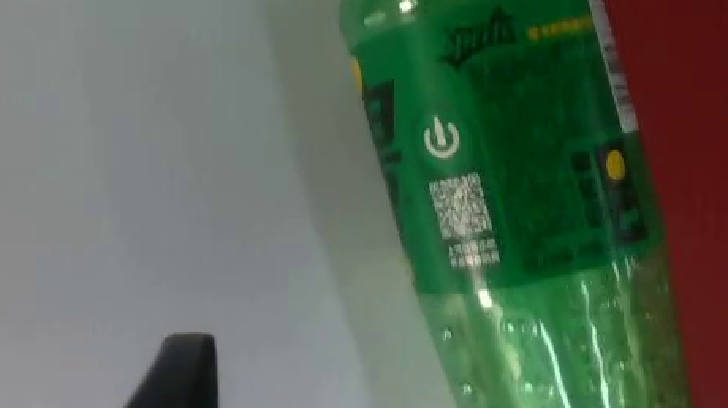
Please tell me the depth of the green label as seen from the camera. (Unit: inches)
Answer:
8.1 inches
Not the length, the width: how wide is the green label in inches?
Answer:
2.2 inches
